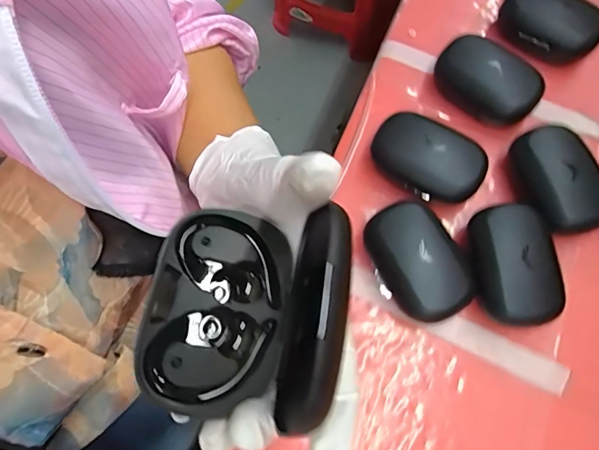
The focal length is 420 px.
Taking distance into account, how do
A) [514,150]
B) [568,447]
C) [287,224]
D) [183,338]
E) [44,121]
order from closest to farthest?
[44,121], [183,338], [287,224], [568,447], [514,150]

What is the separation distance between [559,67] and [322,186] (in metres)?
0.33

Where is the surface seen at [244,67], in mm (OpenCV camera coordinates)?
(-46, -135, 358)

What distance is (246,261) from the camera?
18.9 centimetres

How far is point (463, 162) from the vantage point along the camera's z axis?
0.995 feet

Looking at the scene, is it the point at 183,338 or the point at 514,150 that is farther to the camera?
the point at 514,150

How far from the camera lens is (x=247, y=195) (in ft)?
0.70

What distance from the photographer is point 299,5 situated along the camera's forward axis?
123.4cm

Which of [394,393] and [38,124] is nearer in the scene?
[38,124]

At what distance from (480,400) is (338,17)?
1161mm

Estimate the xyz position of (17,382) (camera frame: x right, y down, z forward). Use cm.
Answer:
(-12.8, 7.1, 19.5)

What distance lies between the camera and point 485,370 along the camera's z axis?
289 mm

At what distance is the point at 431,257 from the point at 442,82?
160mm

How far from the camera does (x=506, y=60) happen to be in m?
0.32

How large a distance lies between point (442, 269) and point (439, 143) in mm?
94

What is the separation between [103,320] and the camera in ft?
0.67

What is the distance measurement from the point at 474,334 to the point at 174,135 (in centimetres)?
24.6

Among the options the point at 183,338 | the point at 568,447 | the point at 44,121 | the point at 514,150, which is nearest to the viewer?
the point at 44,121

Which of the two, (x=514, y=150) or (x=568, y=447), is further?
(x=514, y=150)

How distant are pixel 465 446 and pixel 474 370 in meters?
0.05

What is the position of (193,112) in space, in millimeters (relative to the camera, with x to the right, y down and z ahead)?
(-71, -76, 286)

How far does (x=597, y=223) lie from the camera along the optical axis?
297 mm

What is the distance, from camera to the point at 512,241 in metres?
0.28
